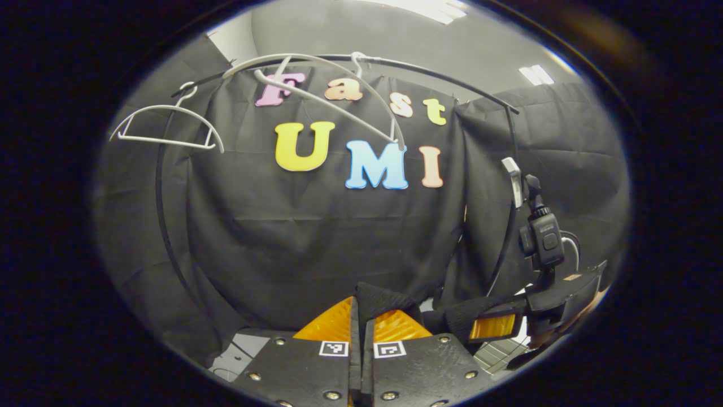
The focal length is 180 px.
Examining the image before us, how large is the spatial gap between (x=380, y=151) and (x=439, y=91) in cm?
80.7

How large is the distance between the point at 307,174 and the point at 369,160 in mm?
323

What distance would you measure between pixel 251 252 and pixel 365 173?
2.413 feet

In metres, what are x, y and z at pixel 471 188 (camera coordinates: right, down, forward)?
(0.687, -0.119, 0.977)

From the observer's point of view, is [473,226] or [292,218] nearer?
[292,218]

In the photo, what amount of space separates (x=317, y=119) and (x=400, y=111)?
50.1 centimetres

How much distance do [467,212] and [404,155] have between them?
0.571m

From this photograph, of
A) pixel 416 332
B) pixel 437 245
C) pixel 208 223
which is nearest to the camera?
pixel 416 332

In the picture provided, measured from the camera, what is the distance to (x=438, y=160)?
3.194ft

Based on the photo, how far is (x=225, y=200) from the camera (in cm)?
71.1

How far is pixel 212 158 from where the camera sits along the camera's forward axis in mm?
689

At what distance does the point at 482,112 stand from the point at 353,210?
133.3cm

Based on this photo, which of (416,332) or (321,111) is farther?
(321,111)

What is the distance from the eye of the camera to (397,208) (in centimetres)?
91.5

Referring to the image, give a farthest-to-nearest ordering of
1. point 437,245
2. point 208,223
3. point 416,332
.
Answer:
1. point 437,245
2. point 208,223
3. point 416,332

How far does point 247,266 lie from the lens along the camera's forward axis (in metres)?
0.747

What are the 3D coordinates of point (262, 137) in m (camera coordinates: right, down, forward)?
(-0.511, -0.396, 0.771)

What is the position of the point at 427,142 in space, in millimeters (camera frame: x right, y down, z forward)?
(394, -425, 962)

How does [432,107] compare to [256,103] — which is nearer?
[256,103]

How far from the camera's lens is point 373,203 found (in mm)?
890

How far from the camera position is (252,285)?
75.9 cm

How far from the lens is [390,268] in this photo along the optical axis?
91.2 cm

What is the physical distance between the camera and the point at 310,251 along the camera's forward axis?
2.719ft
